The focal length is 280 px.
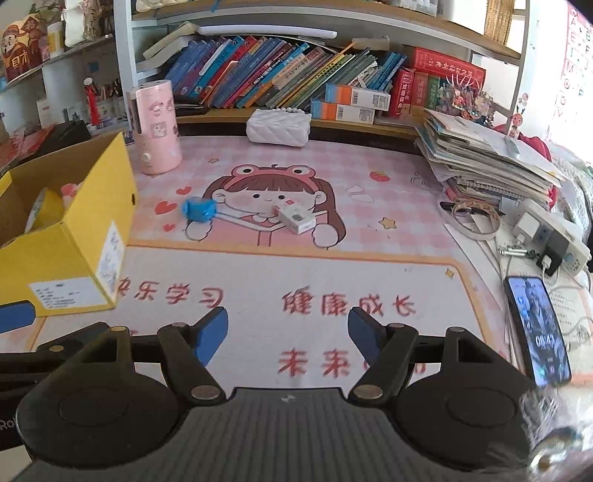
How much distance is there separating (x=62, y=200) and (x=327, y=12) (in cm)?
65.9

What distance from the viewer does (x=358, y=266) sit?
30.8 cm

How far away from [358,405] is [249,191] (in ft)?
1.268

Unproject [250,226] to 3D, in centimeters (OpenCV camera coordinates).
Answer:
(-4.7, -2.6, 35.3)

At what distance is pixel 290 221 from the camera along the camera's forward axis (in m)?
0.344

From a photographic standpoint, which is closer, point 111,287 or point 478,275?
point 111,287

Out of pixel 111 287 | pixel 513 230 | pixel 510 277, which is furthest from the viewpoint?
pixel 513 230

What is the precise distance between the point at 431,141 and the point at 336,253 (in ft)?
1.042

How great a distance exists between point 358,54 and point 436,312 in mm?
572

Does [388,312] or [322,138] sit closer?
[388,312]

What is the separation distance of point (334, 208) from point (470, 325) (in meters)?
0.241

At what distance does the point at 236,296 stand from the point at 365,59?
0.589 metres

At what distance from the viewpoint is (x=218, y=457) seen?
1.44 inches

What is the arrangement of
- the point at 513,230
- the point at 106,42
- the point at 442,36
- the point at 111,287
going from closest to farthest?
the point at 111,287 < the point at 513,230 < the point at 442,36 < the point at 106,42

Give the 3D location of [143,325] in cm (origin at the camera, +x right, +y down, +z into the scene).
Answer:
(-14.1, 7.8, 23.9)

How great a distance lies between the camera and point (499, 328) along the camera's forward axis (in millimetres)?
239

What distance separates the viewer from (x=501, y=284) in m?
0.285

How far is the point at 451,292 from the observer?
28.1 centimetres

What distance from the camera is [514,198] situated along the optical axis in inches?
15.01

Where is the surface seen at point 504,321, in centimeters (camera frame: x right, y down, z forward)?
(25.8, 8.9, 24.5)

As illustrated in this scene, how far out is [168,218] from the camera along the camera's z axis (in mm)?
360

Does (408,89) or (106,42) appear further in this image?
(106,42)

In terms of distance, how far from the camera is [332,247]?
0.330 metres
